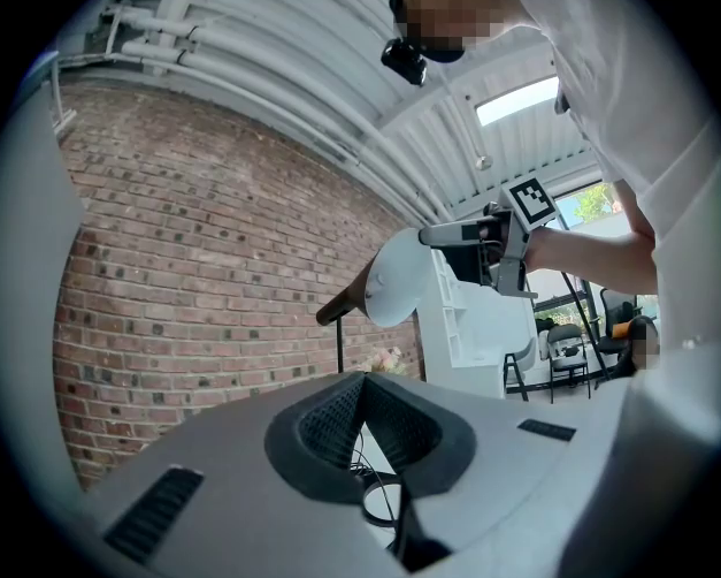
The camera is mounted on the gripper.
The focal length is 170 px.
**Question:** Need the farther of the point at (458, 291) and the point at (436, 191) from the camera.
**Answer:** point at (436, 191)

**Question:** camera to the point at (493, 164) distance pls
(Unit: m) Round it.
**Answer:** 1.7

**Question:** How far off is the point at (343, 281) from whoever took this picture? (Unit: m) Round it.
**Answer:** 1.1

